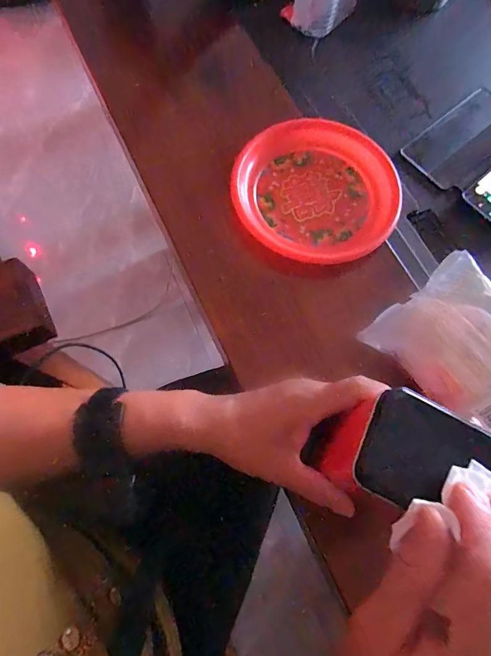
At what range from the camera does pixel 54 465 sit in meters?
0.282

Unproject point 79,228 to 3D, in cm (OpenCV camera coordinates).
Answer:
(-65.3, -39.1, 151.3)

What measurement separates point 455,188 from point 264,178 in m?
0.218

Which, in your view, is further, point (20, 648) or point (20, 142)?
point (20, 142)

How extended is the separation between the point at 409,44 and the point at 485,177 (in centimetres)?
29.8

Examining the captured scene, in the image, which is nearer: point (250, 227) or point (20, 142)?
point (250, 227)

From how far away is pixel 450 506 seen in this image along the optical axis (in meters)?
0.180

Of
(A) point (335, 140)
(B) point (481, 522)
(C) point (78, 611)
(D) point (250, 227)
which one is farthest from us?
(A) point (335, 140)

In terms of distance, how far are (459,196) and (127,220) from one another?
1.219 metres

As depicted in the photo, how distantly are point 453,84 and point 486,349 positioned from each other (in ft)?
1.681

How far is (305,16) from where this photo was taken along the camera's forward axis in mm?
497

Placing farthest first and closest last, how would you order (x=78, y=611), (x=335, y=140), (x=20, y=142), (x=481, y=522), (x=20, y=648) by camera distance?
(x=20, y=142) > (x=335, y=140) > (x=78, y=611) > (x=20, y=648) > (x=481, y=522)

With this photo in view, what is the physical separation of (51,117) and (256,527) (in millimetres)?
1868

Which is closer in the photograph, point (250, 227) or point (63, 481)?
point (63, 481)

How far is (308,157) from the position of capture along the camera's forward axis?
0.427 meters

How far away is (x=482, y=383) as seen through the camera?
302 millimetres

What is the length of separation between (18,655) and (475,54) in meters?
0.817

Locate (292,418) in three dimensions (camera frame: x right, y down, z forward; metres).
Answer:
(0.033, 0.063, 0.270)

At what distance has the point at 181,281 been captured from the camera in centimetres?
110.5

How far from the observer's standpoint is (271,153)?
16.54 inches

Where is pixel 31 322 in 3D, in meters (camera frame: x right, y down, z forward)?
(-0.225, -0.006, 0.405)

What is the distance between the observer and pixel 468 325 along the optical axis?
0.312 metres

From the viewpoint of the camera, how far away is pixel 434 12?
21.46 inches
